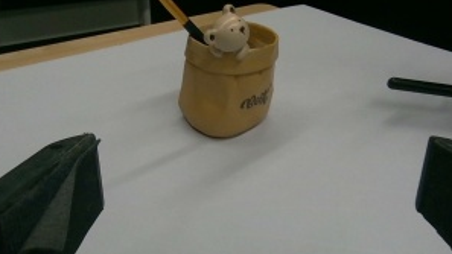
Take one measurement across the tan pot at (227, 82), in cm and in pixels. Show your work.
Physical size: about 7.3 cm
Opposite edges: (185, 72), (271, 85)
Apparent size = sqrt((271 - 185)^2 + (85 - 72)^2) = 87 px
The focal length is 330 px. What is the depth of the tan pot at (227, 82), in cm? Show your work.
Depth = focal length * physical size / apparent size = 330 * 7.3 / 87 = 27.7 cm
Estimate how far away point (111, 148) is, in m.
0.265
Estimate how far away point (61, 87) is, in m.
0.336
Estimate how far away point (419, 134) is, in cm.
31.3
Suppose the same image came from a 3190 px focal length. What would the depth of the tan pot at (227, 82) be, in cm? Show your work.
Depth = focal length * physical size / apparent size = 3190 * 7.3 / 87 = 267.7 cm
